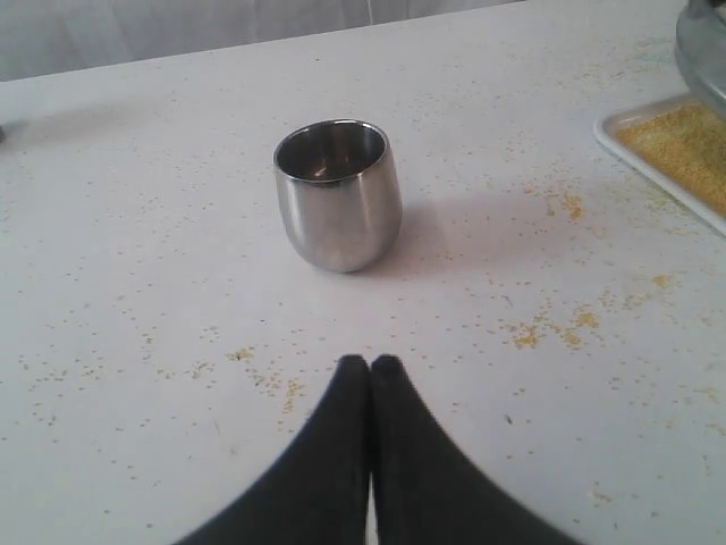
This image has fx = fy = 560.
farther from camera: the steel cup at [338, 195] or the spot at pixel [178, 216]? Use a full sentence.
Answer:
Checking the steel cup at [338, 195] against the spot at pixel [178, 216], the farther from the camera turns out to be the spot at pixel [178, 216].
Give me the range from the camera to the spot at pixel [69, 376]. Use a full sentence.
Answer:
The distance from the camera to the spot at pixel [69, 376] comes out to 318 millimetres.
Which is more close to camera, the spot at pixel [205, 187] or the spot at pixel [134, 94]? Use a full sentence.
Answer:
Between the spot at pixel [134, 94] and the spot at pixel [205, 187], the nearer to the camera turns out to be the spot at pixel [205, 187].
